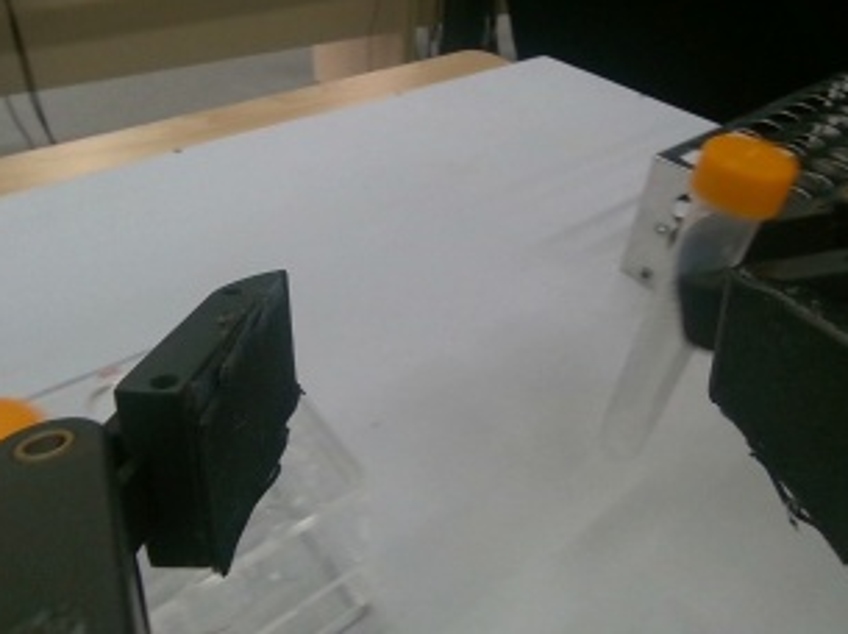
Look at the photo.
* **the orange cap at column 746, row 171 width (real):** 2 cm
